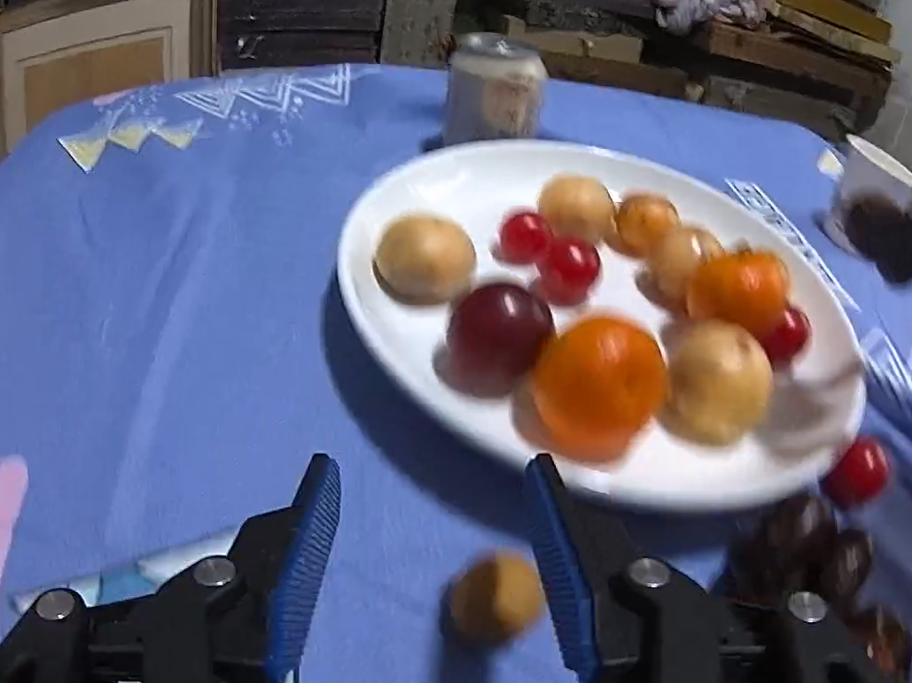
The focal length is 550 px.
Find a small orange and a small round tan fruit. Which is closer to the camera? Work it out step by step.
Small orange: pixel (598, 381), depth ≈ 16.3 cm
Small round tan fruit: pixel (426, 258), depth ≈ 22.5 cm
Compare the depths: 16.3 < 22.5
Closer: small orange
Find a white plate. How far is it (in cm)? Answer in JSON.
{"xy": [471, 185], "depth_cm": 30.2}
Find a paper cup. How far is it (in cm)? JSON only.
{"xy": [869, 174], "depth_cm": 30.3}
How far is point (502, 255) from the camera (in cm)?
27.6
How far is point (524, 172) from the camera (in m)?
0.318
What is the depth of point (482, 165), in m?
0.309
